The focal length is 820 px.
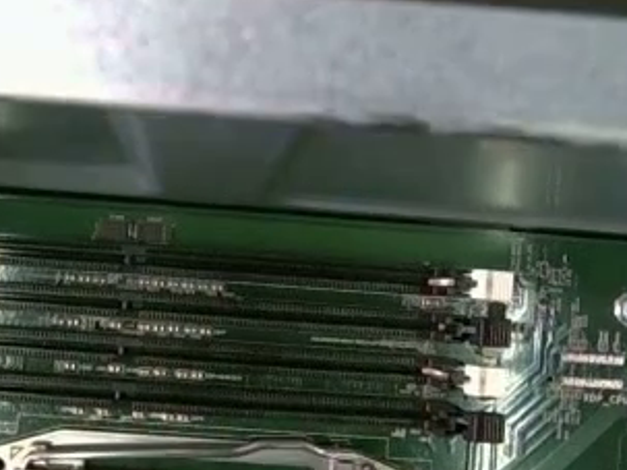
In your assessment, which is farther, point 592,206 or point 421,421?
point 421,421

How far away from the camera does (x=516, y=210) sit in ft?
0.595

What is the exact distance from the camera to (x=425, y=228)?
0.188 meters

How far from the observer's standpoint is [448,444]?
0.194 m

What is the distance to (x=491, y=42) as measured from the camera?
0.043 metres

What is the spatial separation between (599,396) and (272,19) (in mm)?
180

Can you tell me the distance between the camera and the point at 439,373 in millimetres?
187

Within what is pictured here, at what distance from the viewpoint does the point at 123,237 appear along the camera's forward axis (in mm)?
185

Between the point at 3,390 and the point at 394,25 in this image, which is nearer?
the point at 394,25

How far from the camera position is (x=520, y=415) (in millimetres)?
197

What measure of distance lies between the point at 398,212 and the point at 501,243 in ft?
0.091

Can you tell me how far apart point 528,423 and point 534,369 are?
13mm

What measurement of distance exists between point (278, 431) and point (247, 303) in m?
0.030

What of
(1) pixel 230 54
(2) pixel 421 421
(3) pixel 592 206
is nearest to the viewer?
(1) pixel 230 54

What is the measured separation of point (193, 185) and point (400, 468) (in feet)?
0.272

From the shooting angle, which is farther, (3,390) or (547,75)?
(3,390)

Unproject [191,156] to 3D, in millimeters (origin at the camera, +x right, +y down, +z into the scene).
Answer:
(-19, -12, 127)

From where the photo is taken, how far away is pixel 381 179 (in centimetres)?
14.3

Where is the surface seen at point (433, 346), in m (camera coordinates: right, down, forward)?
(0.027, 0.026, 0.189)

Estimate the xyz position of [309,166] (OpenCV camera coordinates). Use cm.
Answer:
(-0.1, -1.1, 13.1)

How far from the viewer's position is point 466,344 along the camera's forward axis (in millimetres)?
184

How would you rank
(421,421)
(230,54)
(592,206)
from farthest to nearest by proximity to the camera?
1. (421,421)
2. (592,206)
3. (230,54)
